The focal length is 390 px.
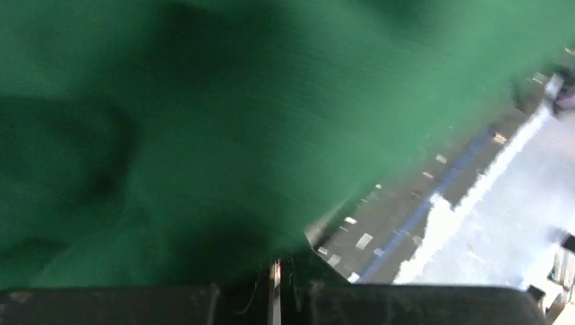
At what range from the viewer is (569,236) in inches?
24.95

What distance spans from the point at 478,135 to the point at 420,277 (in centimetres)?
13.6

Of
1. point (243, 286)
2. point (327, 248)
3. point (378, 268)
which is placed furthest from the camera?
point (378, 268)

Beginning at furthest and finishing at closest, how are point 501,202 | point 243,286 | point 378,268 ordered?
point 501,202 > point 378,268 > point 243,286

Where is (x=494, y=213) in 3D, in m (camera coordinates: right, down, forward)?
(0.215, 0.053, 0.400)

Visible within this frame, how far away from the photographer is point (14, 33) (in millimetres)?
87

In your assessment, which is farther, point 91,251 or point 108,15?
point 91,251

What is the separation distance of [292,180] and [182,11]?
4.8 cm

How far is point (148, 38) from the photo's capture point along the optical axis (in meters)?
0.096

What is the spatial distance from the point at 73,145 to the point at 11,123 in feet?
0.050

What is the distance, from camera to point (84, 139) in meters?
0.106

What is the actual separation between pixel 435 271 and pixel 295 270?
1.052 feet

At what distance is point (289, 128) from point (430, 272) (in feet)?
1.057

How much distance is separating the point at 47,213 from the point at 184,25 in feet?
0.224

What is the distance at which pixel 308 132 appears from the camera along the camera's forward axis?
0.090 meters

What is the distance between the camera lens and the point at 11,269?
113mm

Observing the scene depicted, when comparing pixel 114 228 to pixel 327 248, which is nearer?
pixel 114 228

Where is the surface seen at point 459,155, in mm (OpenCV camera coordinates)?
(138, -5, 311)

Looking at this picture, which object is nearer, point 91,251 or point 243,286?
point 243,286

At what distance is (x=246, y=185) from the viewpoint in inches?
3.63

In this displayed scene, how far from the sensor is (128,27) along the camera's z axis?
94 mm

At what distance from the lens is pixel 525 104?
1.126 feet

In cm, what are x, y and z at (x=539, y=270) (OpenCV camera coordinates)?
(39.4, 17.0, 59.8)
